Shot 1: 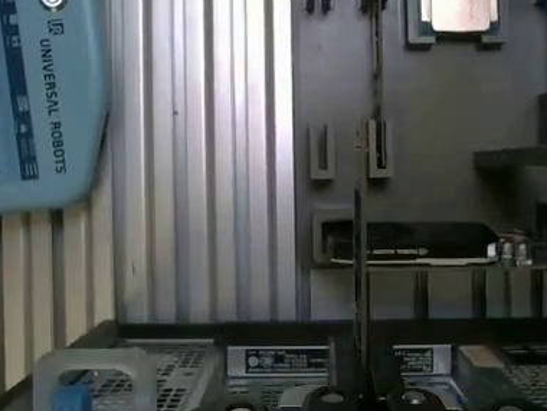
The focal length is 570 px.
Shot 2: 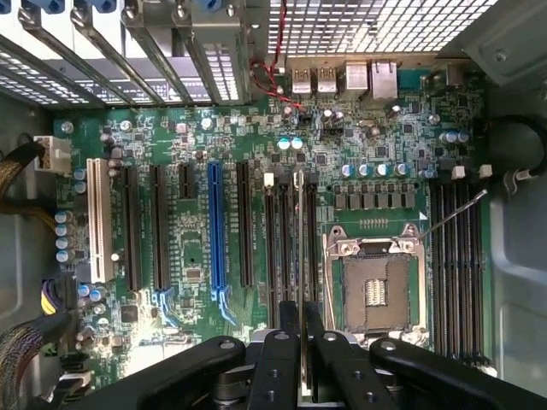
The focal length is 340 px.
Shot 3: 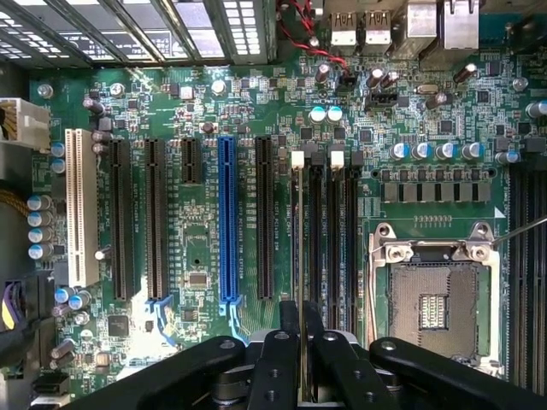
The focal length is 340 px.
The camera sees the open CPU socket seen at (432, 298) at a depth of 19 centimeters.
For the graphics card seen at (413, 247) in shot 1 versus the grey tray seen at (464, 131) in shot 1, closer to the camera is the graphics card.
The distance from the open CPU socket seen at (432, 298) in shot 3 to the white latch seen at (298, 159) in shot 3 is 11 centimeters.
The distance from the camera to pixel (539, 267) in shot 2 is 22 centimeters.
